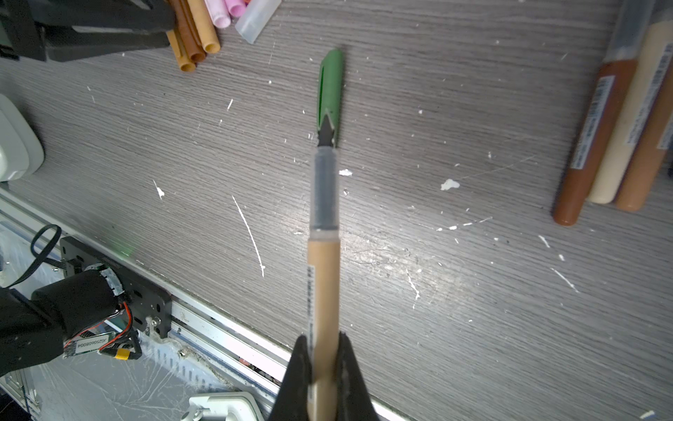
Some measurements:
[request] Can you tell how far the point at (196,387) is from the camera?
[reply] approx. 308 mm
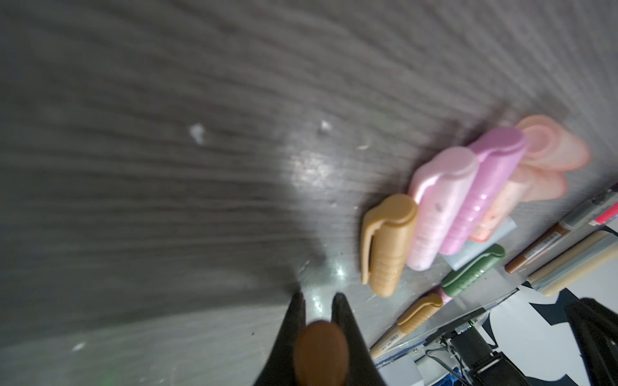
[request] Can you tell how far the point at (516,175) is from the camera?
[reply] approx. 77 mm
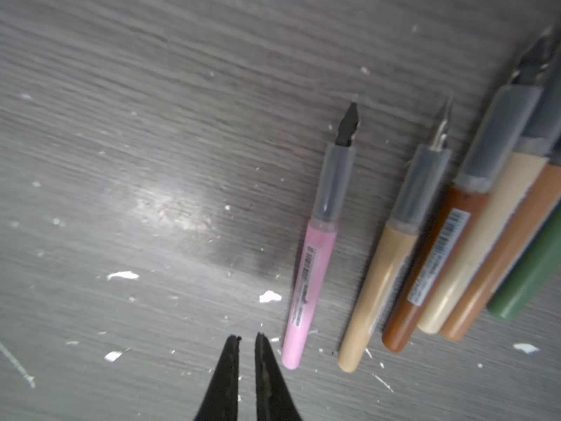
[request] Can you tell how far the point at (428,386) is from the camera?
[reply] approx. 151 mm
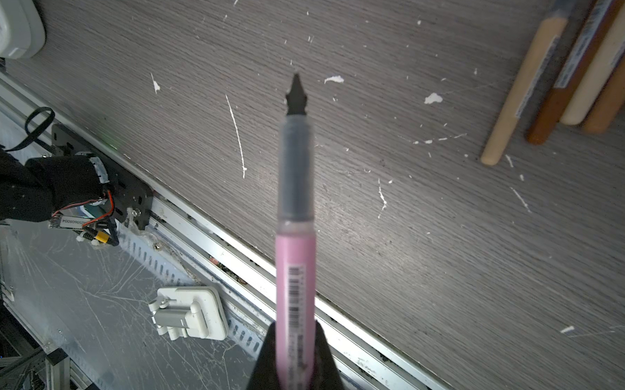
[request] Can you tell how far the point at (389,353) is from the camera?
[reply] approx. 230 mm
